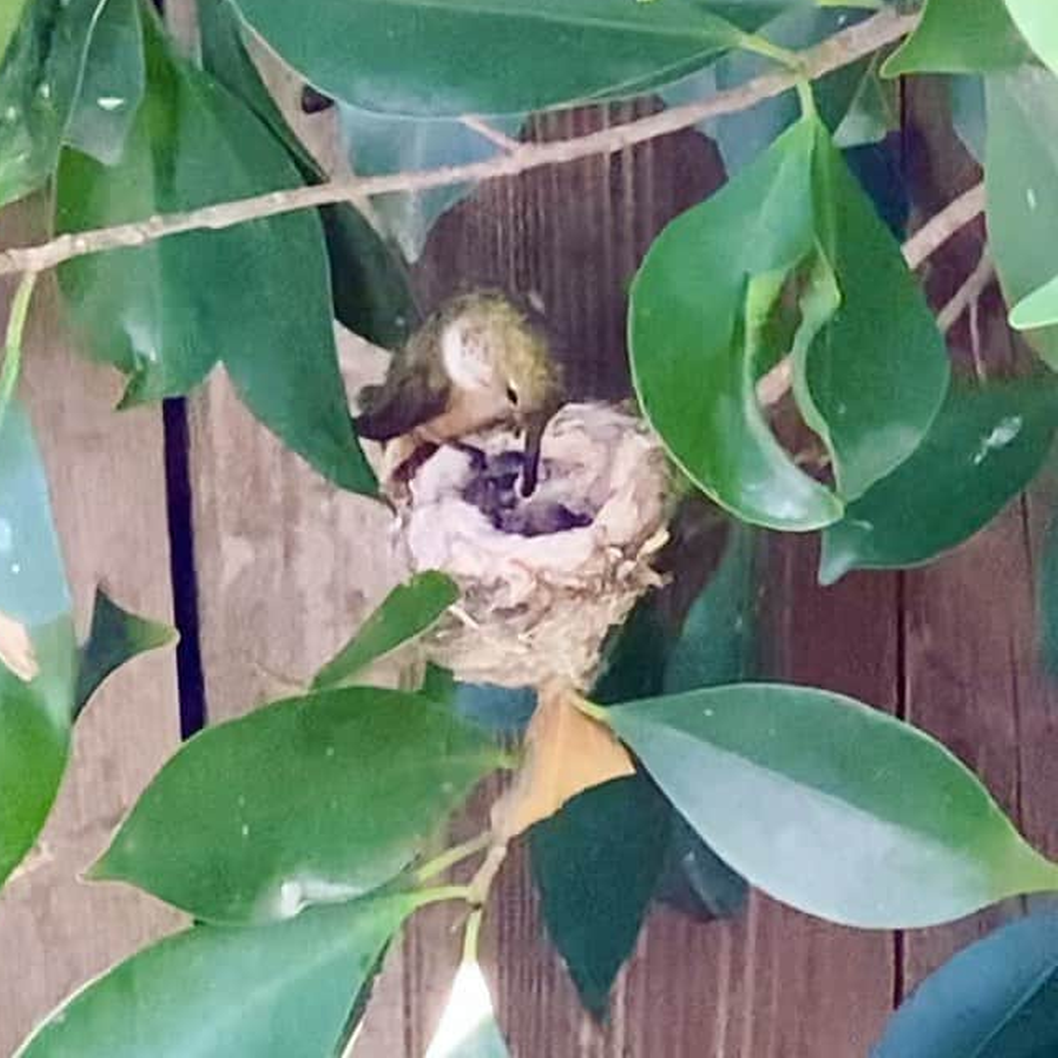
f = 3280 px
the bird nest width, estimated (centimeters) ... 4.3
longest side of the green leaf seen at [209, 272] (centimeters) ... 8.3
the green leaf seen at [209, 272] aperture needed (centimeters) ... 4.2
